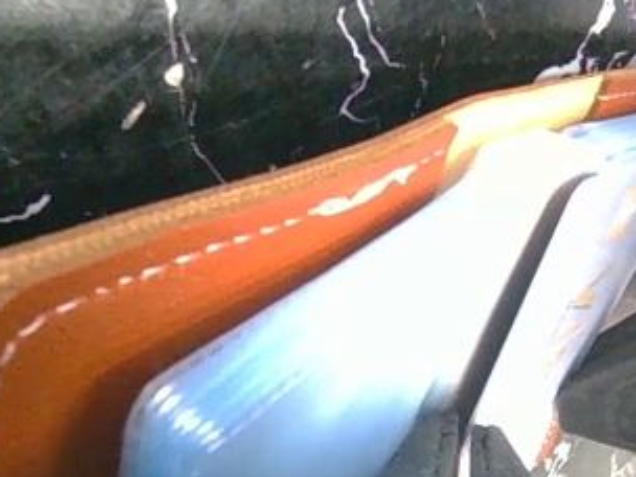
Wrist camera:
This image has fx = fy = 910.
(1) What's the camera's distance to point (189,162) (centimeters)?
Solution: It's about 9.7 centimeters away.
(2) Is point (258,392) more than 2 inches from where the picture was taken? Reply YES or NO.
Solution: YES
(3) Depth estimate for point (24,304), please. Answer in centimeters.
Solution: It's 7.1 centimeters away.
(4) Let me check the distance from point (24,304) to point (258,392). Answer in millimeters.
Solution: About 26 millimeters apart.
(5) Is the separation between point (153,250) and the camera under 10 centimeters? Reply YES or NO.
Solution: YES
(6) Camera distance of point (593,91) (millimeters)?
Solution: About 127 millimeters from the camera.
